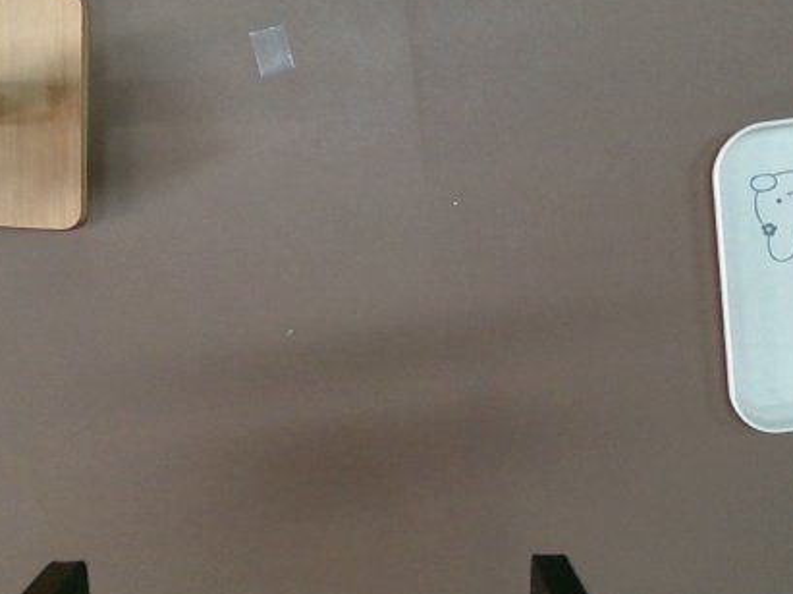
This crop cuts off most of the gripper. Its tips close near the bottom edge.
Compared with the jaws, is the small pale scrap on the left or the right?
Left
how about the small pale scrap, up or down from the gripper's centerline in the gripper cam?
Up
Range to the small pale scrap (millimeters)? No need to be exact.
About 505 millimeters
